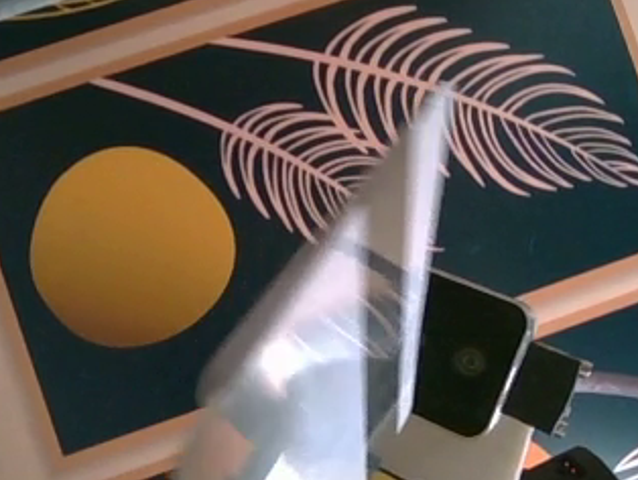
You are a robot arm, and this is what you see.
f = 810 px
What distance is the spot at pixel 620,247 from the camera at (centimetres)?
about 76.4 cm
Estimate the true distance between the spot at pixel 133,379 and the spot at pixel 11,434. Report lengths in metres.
about 0.115 m
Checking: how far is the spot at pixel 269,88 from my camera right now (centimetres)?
about 73.7 cm
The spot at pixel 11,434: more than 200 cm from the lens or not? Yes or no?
no
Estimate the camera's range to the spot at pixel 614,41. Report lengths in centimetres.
about 77.7 cm
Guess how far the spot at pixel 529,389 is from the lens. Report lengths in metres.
about 0.232 m
